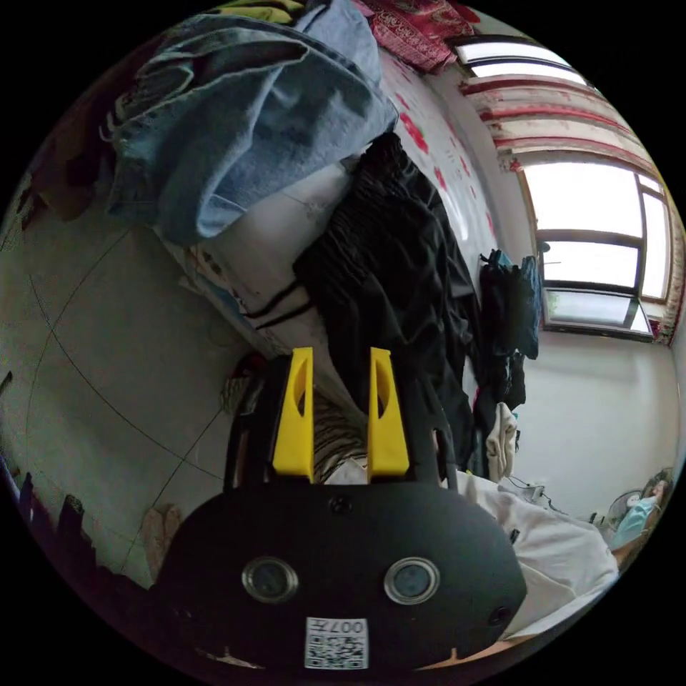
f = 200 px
In this image, the depth of the point at (209,441) is roughly 85.7 cm.
In this image, the depth of the point at (232,261) is roughly 17.9 cm.
In this image, the depth of the point at (316,489) is roughly 4.9 cm.
In this image, the depth of the point at (306,305) is roughly 21.3 cm.
In this image, the depth of the point at (454,217) is roughly 51.8 cm.
In this image, the depth of the point at (257,213) is roughly 15.0 cm.
